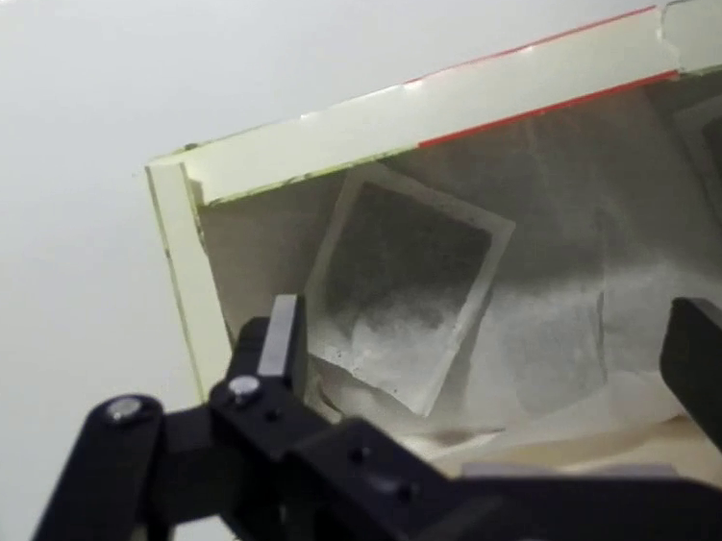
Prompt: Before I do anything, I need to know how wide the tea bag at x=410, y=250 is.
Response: For the tea bag at x=410, y=250, the width is 64 mm.

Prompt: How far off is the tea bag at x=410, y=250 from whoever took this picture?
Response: Measured from the camera, the tea bag at x=410, y=250 is 245 mm away.

